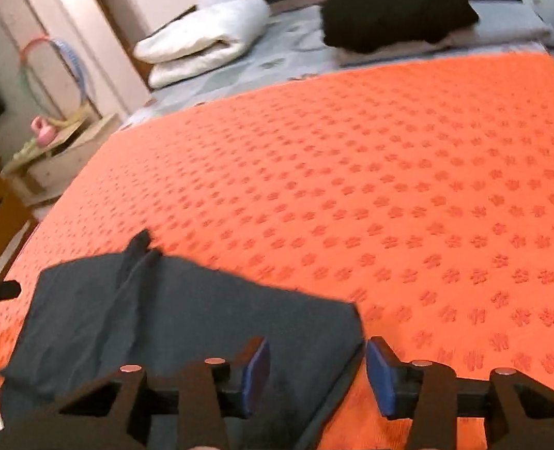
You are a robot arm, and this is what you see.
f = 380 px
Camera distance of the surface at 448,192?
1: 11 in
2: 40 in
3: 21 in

1

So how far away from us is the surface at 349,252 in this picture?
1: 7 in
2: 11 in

2

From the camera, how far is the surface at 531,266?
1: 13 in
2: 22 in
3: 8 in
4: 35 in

3

